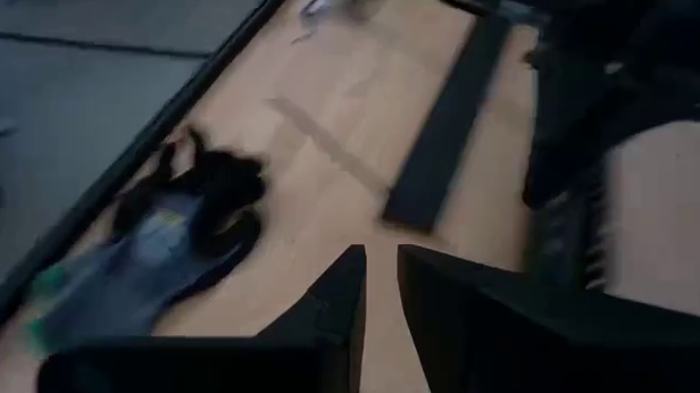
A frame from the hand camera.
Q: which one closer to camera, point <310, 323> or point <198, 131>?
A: Point <310, 323>
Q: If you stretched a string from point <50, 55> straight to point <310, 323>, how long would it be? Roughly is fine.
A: 286 cm
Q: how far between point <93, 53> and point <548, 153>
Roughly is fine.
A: 260 cm
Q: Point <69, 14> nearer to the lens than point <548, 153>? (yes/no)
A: No
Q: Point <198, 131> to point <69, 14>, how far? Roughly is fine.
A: 287 cm
